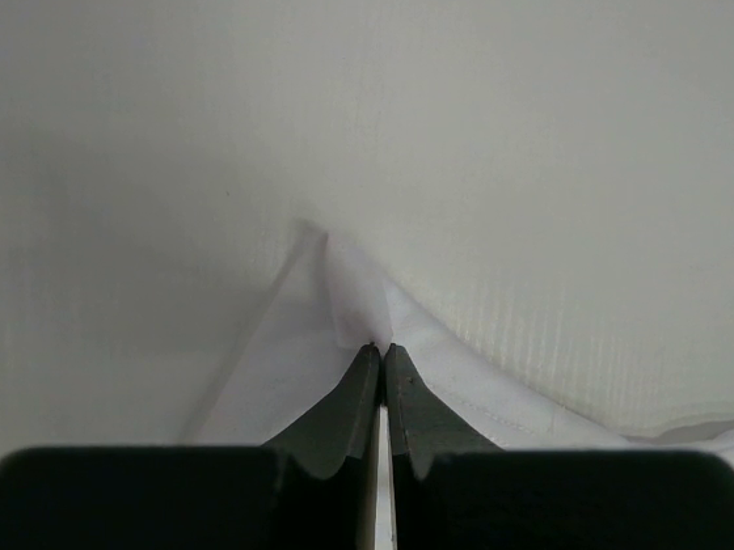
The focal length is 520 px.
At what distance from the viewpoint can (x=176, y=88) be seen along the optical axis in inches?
5.56

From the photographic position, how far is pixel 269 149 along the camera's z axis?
0.151m

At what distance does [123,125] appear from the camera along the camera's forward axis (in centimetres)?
13.8

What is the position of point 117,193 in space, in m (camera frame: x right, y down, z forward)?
(-0.066, -0.021, 0.138)

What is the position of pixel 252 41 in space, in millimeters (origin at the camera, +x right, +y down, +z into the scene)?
(-32, -65, 147)

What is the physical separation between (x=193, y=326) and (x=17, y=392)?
0.150ft

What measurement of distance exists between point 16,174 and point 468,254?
13.1 centimetres

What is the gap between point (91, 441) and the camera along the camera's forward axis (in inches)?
5.53

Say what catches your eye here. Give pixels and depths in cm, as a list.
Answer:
- white cloth [349,296]: 15.5 cm

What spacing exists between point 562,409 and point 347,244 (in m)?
0.108

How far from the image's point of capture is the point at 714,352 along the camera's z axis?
22.8 centimetres

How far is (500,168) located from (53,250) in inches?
5.41

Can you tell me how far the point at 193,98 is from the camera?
5.63 inches

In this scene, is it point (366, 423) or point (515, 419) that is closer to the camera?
point (366, 423)

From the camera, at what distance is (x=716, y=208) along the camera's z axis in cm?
21.9

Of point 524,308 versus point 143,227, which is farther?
point 524,308

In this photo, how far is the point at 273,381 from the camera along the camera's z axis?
0.495 ft

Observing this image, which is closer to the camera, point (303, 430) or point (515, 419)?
point (303, 430)
